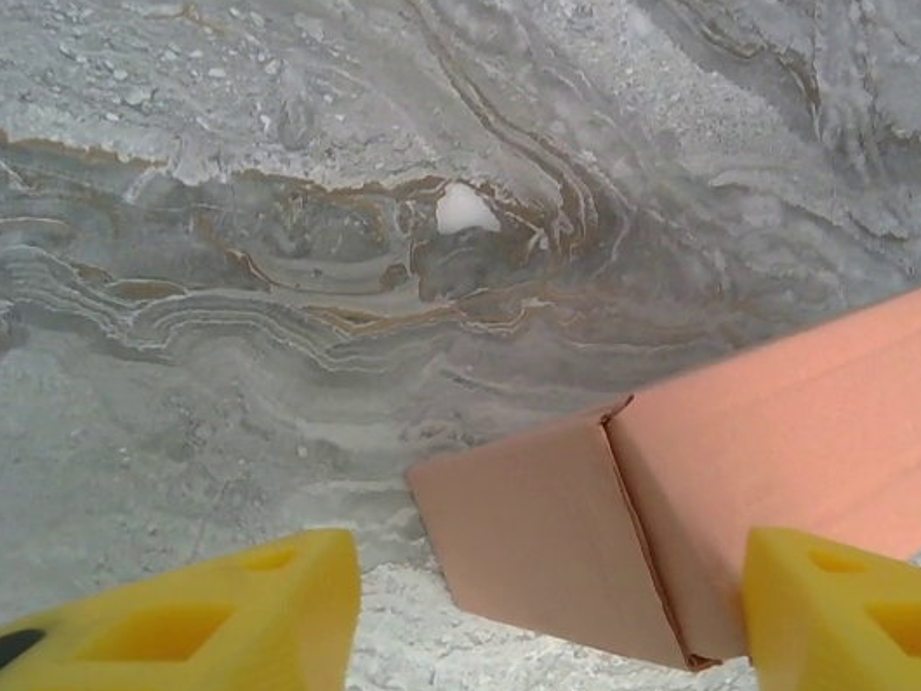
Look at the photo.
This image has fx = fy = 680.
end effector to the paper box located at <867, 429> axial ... 3.3 centimeters
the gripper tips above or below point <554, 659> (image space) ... above
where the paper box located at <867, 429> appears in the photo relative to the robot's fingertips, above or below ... above
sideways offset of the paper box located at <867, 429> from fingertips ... 5.8 centimeters to the right
